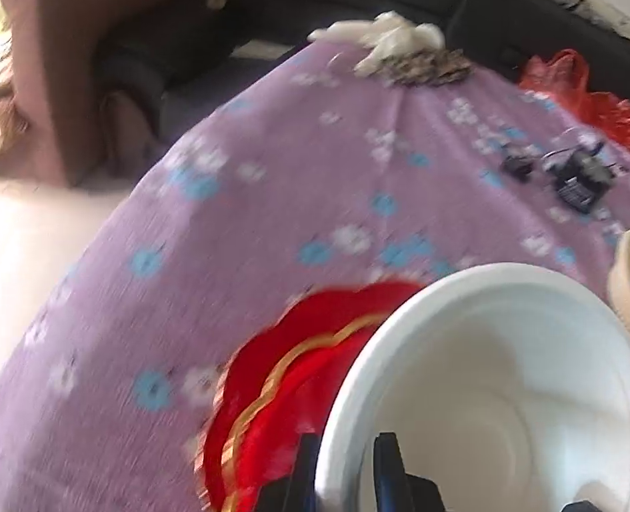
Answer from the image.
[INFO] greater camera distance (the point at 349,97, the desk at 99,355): point at 349,97
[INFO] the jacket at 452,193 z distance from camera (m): Not in view.
